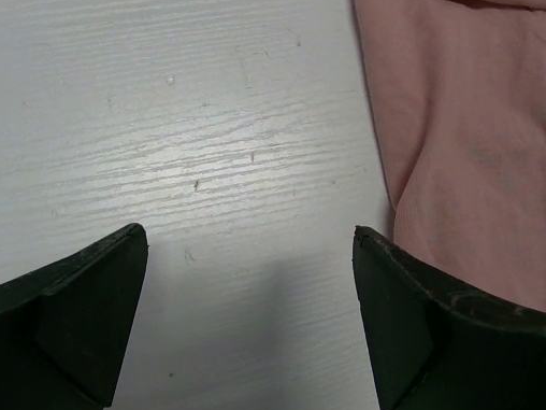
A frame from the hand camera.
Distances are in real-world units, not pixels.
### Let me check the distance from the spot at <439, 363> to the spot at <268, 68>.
It's about 6.6 in.

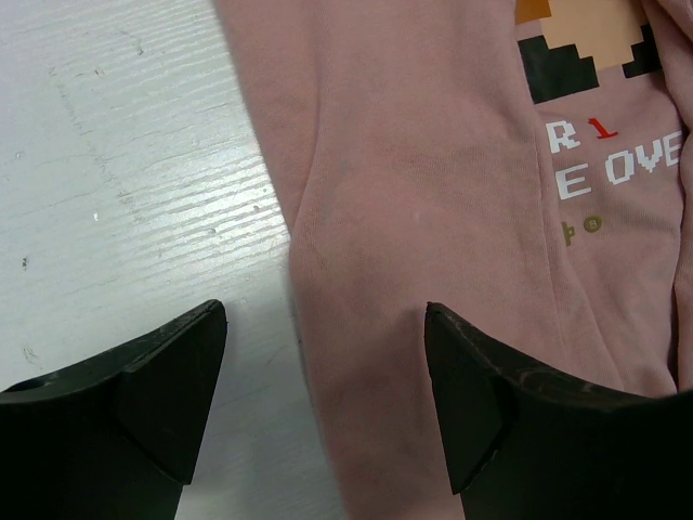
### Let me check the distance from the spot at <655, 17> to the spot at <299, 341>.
It's about 8.2 in.

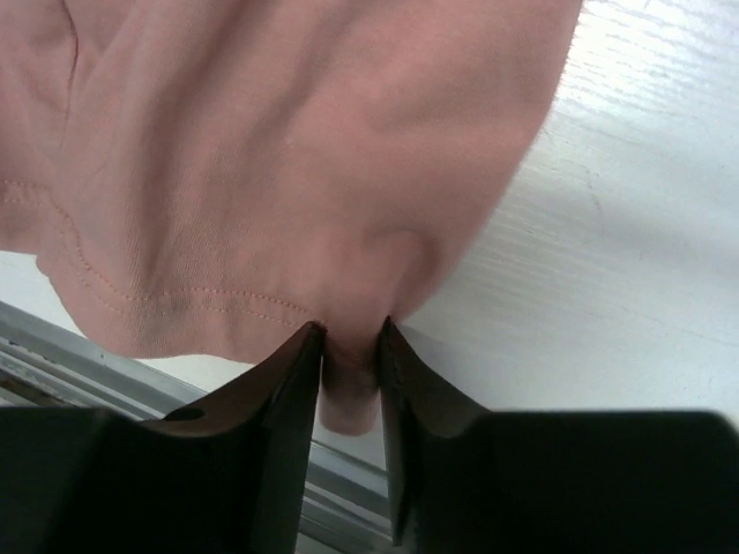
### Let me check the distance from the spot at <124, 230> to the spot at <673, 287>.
It's about 6.1 in.

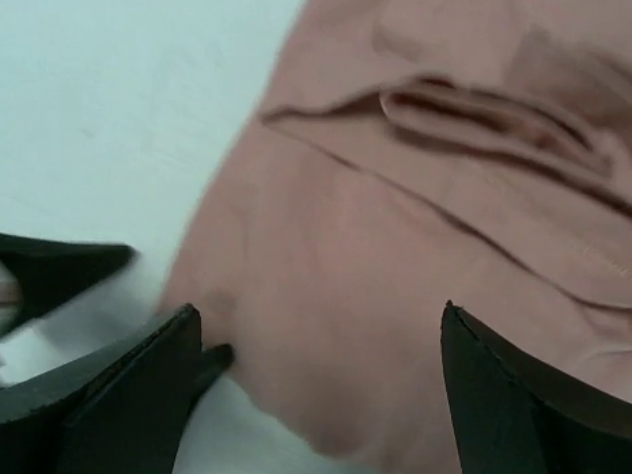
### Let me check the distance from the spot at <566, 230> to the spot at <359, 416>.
It's about 5.0 in.

